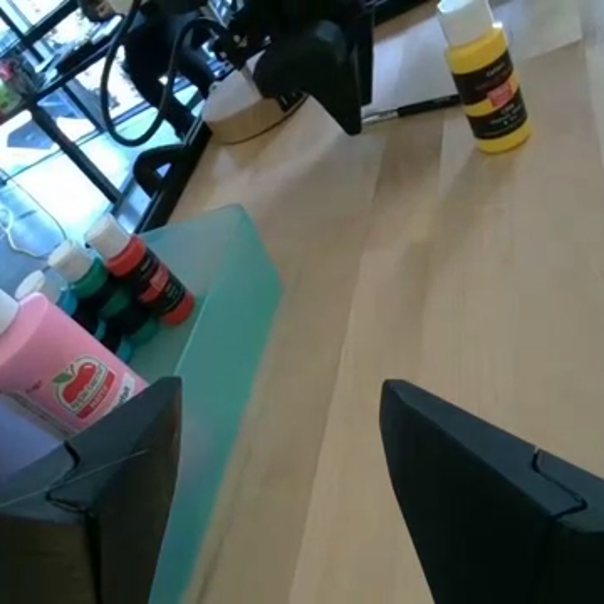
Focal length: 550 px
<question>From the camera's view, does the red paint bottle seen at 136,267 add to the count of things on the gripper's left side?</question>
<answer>yes</answer>
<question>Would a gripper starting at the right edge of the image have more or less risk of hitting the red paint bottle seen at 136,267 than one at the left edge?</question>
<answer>less</answer>
